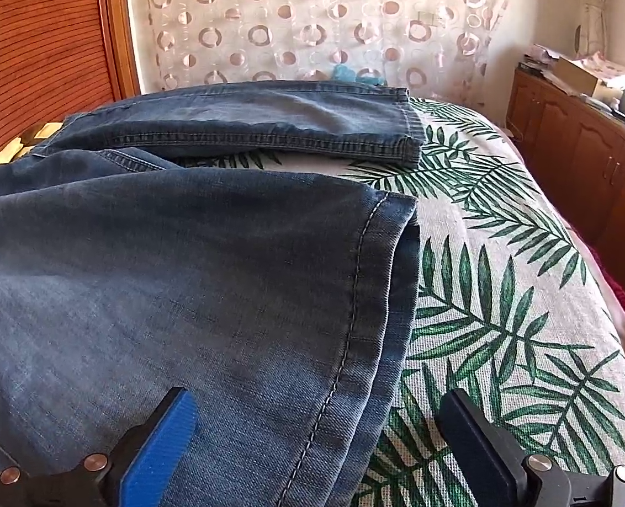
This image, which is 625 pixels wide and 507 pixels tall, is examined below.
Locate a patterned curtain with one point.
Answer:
(320, 6)

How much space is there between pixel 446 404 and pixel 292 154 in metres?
0.211

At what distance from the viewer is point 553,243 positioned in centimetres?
17.9

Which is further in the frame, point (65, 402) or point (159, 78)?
point (159, 78)

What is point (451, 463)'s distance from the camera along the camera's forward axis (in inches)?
3.77

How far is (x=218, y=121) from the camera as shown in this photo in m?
0.252

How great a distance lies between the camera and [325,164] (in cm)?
24.5

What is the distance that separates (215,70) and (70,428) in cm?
227.9

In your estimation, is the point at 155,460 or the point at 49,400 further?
the point at 49,400

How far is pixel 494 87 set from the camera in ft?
5.629

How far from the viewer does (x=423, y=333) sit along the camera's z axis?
5.42 inches

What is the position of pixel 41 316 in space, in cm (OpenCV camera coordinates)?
(-13.1, 2.4, 12.5)

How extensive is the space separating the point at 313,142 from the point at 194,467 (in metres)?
0.223

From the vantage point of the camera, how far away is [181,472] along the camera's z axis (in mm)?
84

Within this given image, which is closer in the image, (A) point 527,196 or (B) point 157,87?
(A) point 527,196

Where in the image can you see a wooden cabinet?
[624,161]

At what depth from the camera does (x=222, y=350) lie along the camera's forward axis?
119 millimetres

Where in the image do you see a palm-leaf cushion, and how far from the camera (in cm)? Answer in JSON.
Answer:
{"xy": [513, 282], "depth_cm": 15.8}

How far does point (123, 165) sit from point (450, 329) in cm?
22.9

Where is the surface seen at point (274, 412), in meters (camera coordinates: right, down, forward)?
(-0.012, 0.050, 0.101)
